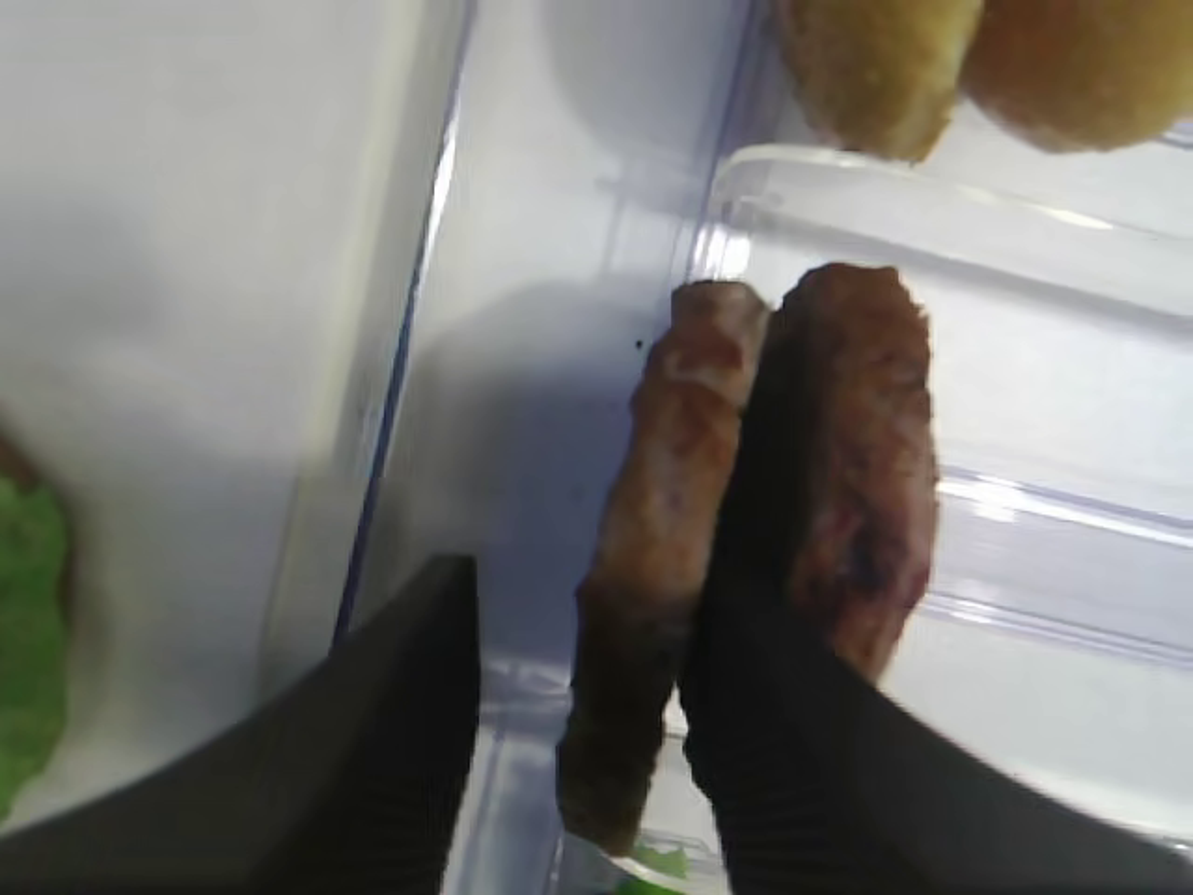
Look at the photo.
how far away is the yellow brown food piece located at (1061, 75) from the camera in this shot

~0.136 meters

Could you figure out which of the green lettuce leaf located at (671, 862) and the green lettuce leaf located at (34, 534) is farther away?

the green lettuce leaf located at (671, 862)

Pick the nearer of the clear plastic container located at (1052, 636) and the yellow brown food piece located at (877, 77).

the yellow brown food piece

